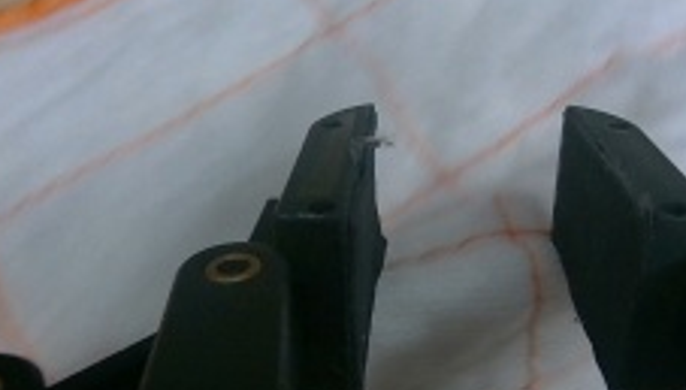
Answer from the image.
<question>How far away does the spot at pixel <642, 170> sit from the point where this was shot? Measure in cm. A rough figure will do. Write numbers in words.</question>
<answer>eight centimetres</answer>
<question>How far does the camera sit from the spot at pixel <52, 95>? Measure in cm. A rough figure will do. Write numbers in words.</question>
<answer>fifteen centimetres</answer>
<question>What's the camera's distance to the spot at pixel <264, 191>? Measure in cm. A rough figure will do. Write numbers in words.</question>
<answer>fourteen centimetres</answer>
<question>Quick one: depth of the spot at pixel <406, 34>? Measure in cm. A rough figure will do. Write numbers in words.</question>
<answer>fifteen centimetres</answer>
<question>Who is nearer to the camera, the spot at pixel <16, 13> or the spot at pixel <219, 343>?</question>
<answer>the spot at pixel <219, 343></answer>
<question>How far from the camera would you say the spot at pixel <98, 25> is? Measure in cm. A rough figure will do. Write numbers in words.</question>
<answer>fifteen centimetres</answer>
